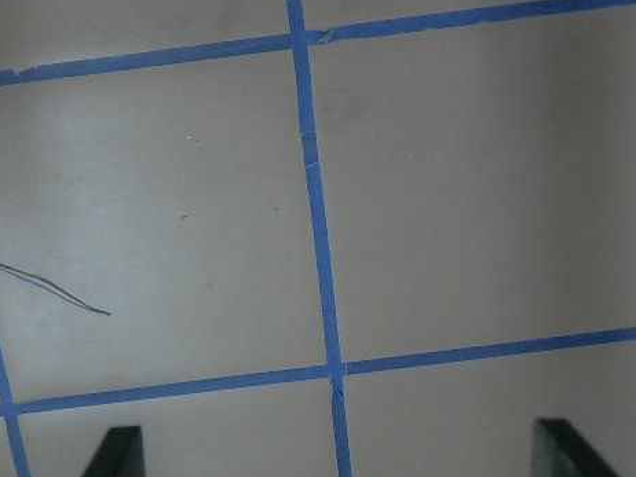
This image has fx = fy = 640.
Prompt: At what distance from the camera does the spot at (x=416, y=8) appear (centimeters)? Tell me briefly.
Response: Measured from the camera, the spot at (x=416, y=8) is 41.6 centimeters away.

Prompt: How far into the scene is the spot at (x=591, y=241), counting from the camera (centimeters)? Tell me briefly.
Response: The depth of the spot at (x=591, y=241) is 46.7 centimeters.

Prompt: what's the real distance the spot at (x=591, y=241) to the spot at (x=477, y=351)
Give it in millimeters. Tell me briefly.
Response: The spot at (x=591, y=241) and the spot at (x=477, y=351) are 115 millimeters apart.

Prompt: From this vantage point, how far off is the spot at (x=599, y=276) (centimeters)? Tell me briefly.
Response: The depth of the spot at (x=599, y=276) is 47.5 centimeters.

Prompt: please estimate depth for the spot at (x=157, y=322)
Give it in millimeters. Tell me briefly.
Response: The spot at (x=157, y=322) is at a depth of 464 millimeters.

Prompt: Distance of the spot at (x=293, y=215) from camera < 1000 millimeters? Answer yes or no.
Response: Yes

